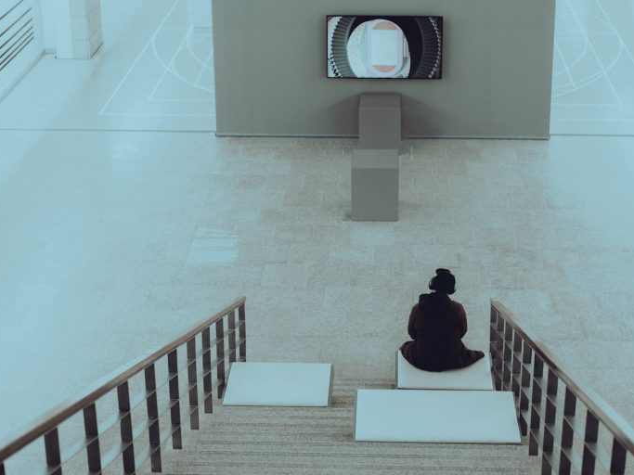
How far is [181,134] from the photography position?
16.5 meters

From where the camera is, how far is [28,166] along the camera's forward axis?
50.4 feet

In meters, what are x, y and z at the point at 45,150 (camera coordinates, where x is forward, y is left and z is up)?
(15.93, 3.92, 1.25)

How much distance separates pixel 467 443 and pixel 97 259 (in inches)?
270

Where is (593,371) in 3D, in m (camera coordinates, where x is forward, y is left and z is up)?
(10.12, -2.54, -1.23)

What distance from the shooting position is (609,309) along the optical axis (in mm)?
11272

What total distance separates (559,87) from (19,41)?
9.38m

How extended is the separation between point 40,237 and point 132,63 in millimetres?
7355

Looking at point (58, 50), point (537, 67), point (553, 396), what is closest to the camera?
point (553, 396)

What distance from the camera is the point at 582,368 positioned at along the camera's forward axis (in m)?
10.2

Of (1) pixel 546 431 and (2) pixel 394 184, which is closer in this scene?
(1) pixel 546 431

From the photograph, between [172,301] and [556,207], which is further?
[556,207]

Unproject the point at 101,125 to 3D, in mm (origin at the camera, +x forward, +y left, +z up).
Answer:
(16900, 3302, 1715)

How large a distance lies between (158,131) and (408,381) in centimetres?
939

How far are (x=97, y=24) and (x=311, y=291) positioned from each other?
10.8m

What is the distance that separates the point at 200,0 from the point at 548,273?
12.2 metres

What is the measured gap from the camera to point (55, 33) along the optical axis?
1997 centimetres

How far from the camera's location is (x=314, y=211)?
45.1 feet

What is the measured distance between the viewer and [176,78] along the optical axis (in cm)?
1901

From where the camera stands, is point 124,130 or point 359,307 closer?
point 359,307

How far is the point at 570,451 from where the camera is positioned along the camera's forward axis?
5.54m

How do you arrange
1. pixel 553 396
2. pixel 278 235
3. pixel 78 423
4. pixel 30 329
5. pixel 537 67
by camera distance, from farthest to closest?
pixel 537 67, pixel 278 235, pixel 30 329, pixel 78 423, pixel 553 396

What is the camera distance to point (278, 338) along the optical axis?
35.7 ft
